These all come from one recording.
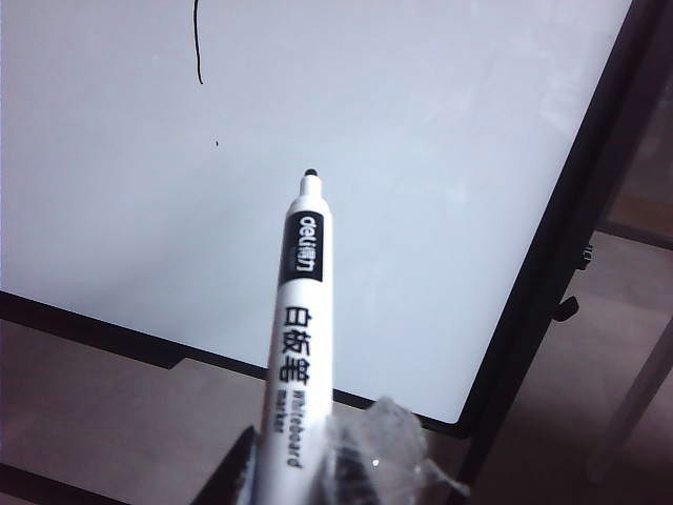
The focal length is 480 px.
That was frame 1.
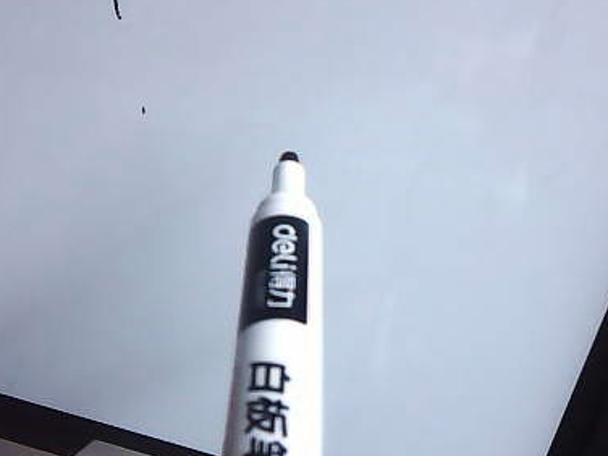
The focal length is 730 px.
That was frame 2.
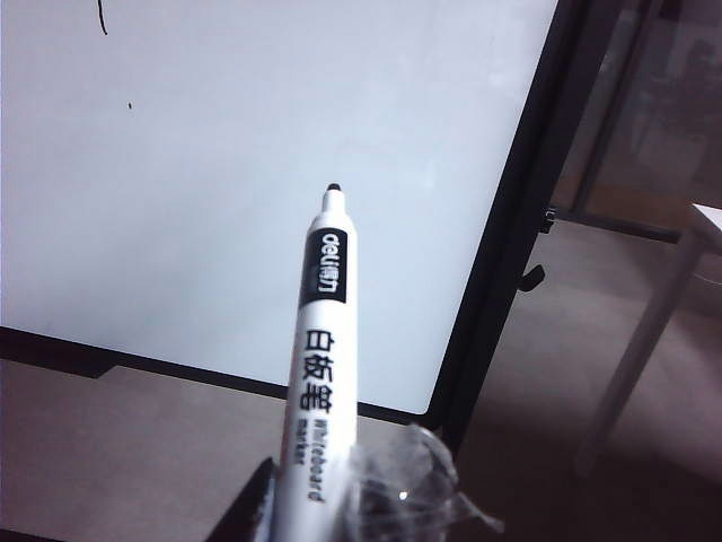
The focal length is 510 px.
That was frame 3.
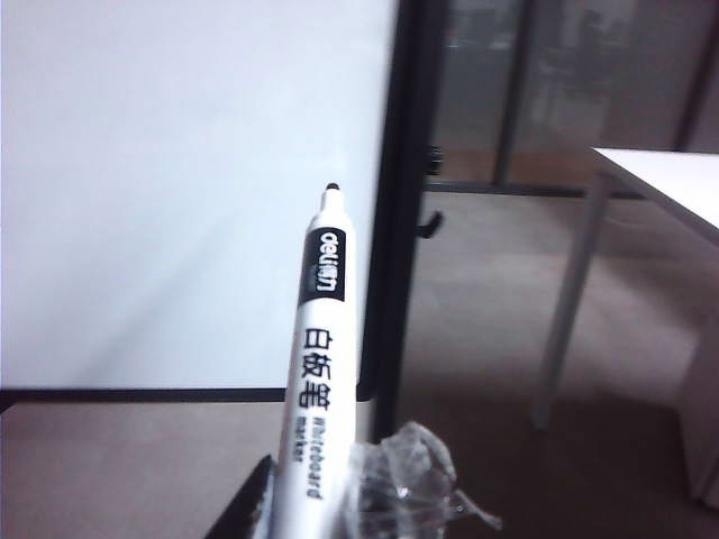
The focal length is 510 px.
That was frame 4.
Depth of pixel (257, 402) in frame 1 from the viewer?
Close to 1.420 metres.
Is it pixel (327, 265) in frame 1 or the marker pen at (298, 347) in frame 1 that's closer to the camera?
The marker pen at (298, 347) in frame 1 is closest.
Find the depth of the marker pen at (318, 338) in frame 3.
0.108 metres from the camera.
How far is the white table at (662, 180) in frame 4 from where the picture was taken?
The white table at (662, 180) in frame 4 sits about 0.918 metres away.
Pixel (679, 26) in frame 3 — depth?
That's 2.564 metres.
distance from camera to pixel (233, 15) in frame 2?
0.399 metres from the camera.
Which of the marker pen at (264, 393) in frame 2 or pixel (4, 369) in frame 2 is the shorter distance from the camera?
The marker pen at (264, 393) in frame 2 is closer to the camera.
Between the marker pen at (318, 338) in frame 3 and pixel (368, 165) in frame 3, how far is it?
Looks like 0.300 metres.
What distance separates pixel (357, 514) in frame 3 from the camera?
I'd estimate 0.083 metres.
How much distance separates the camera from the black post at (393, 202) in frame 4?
Its depth is about 0.393 metres.
